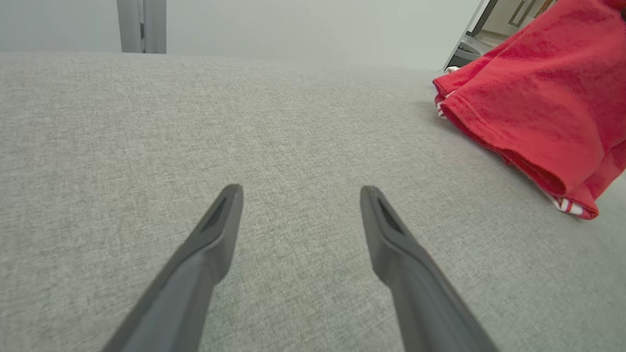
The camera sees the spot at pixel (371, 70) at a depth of 40.8 centimetres.
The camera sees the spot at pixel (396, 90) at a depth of 35.5 centimetres.
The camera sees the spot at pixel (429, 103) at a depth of 35.4 centimetres.
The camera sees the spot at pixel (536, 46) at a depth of 29.4 centimetres.
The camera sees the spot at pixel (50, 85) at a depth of 17.7 centimetres.
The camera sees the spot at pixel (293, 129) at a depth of 21.5 centimetres.
